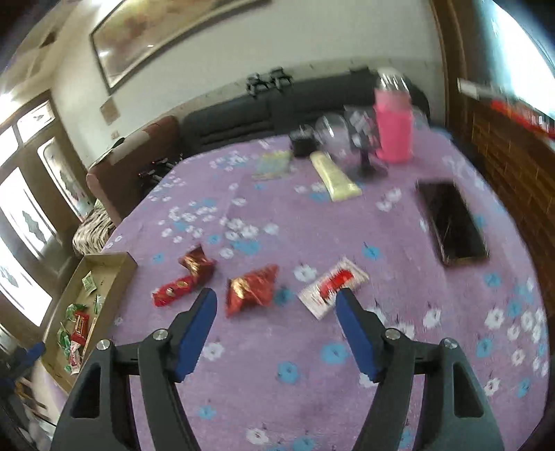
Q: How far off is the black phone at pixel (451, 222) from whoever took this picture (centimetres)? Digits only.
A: 20.7
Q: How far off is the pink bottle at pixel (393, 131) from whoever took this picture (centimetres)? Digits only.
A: 29.3
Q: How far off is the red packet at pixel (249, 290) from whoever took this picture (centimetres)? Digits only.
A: 22.1
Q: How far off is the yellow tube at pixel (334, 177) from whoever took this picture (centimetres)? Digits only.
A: 33.9
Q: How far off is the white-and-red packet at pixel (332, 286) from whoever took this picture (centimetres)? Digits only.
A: 21.1
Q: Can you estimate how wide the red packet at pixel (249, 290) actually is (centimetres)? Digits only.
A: 3.7
